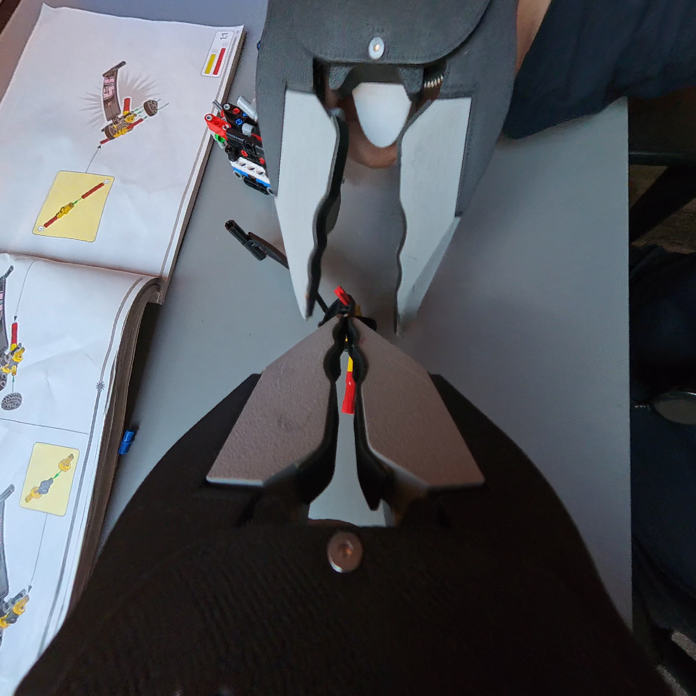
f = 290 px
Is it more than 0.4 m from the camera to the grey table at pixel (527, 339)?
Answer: nope
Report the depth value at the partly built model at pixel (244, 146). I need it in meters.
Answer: 0.208 m
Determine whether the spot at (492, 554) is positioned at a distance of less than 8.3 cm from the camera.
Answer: yep
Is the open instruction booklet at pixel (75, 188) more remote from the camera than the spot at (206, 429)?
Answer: yep
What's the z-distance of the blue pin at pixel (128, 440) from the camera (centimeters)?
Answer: 19.2 cm
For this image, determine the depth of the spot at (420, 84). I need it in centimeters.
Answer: 11.0 cm
